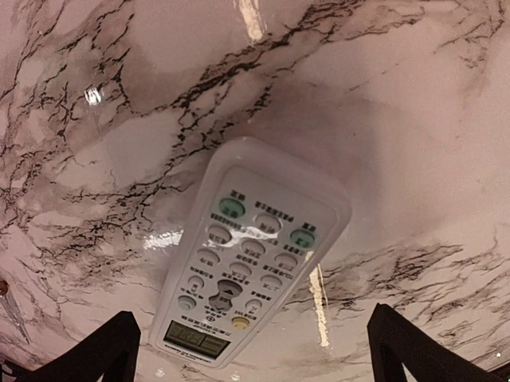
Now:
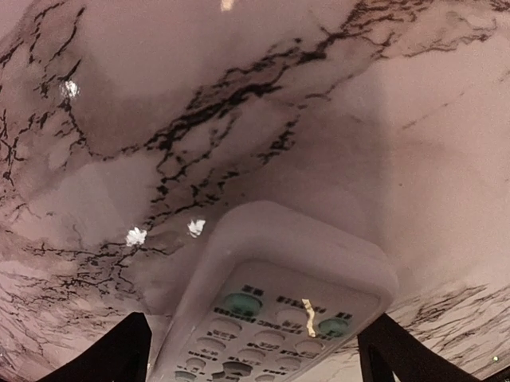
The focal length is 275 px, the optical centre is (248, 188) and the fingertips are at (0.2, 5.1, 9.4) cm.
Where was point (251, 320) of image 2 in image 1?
[238, 226]
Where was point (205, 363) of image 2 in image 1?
[203, 282]
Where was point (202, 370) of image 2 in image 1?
[200, 292]
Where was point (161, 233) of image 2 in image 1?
[178, 173]
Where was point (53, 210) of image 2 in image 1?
[96, 159]
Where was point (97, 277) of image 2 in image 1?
[123, 218]
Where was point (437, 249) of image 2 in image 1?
[395, 194]
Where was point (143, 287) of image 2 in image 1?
[160, 224]
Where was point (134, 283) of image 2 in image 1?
[153, 221]
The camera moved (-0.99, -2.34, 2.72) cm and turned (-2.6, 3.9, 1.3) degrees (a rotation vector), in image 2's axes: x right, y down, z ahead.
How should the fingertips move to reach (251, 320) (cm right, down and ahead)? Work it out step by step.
Same point in image 1: (238, 226)
Lens distortion: too large to triangulate
Estimated depth ≈ 6.1 cm
Right of the camera ≈ 0.1 cm
Down from the camera ≈ 3.2 cm
From the fingertips = (right, down, depth) - fingertips = (0.1, 3.2, 6.1) - (0.2, 5.1, 9.4) = (-0.1, -1.9, -3.3) cm
Would the fingertips close on that exact spot? no
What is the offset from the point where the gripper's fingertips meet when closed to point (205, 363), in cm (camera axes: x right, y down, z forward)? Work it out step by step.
Same point in image 1: (203, 282)
Lens distortion: too large to triangulate
Estimated depth ≈ 7.5 cm
Right of the camera ≈ -1.4 cm
Down from the camera ≈ 5.5 cm
From the fingertips = (right, down, depth) - fingertips = (-1.4, 5.5, 7.5) - (0.2, 5.1, 9.4) = (-1.6, 0.4, -1.9) cm
Would the fingertips close on that exact spot? yes
